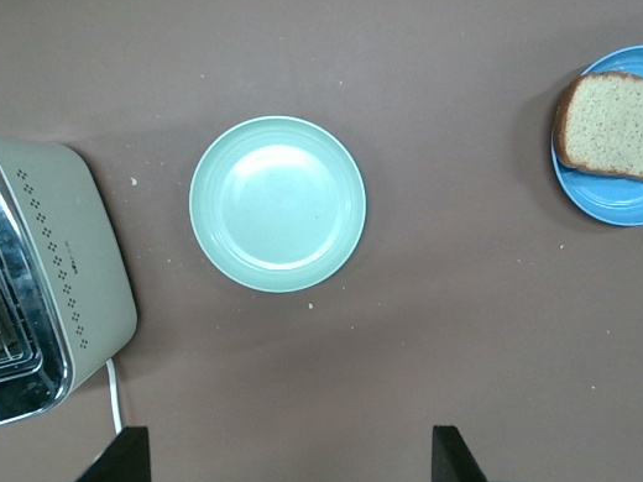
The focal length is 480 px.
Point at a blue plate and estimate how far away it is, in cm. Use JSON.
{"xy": [617, 200], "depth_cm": 55.9}
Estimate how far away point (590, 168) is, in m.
0.53
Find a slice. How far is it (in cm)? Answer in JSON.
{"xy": [613, 116], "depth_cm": 51.5}
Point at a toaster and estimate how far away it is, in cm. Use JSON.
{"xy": [29, 305], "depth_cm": 39.6}
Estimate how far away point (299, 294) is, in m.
0.58
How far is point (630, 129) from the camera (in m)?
0.52
